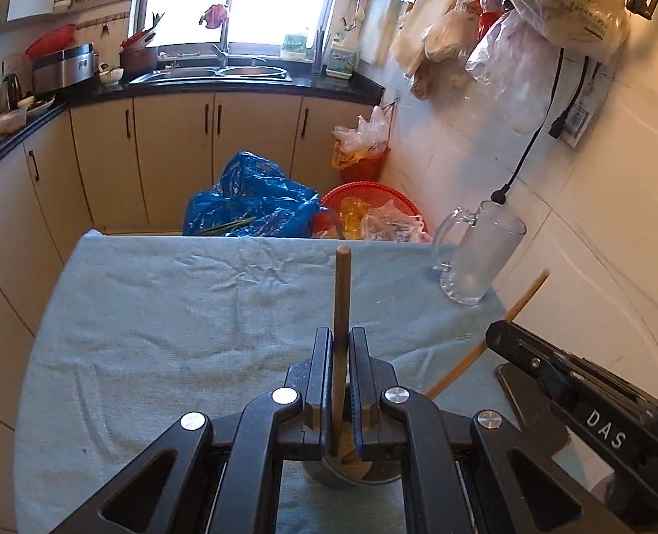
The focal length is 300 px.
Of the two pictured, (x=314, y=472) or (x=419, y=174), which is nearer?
(x=314, y=472)

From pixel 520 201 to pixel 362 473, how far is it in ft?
1.960

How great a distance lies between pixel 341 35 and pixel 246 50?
54.5 cm

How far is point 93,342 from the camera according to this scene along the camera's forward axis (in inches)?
10.20

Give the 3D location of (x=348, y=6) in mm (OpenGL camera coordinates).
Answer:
(85, 1380, -1127)

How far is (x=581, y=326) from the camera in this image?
384 mm

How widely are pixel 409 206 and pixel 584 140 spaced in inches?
21.30

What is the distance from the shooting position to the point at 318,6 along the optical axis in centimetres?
121.2

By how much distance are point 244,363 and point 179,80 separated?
1218mm

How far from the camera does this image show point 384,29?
0.987m

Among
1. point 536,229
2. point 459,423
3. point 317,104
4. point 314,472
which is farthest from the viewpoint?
point 317,104

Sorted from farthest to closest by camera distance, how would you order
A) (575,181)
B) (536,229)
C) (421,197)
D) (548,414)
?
(421,197)
(536,229)
(575,181)
(548,414)

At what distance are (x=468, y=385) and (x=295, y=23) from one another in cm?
183.9

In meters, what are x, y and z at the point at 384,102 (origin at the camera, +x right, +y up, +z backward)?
(0.230, 0.699, -1.113)

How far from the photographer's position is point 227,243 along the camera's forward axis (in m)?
0.424

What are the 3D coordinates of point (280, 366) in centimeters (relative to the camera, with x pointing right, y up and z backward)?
(-5.3, -10.7, -30.7)

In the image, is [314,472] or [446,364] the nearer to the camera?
[314,472]

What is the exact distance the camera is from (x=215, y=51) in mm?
1164

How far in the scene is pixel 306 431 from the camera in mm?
71

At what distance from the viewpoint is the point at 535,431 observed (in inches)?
10.74

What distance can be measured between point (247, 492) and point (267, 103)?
1267 millimetres

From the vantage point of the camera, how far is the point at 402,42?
2.515 ft
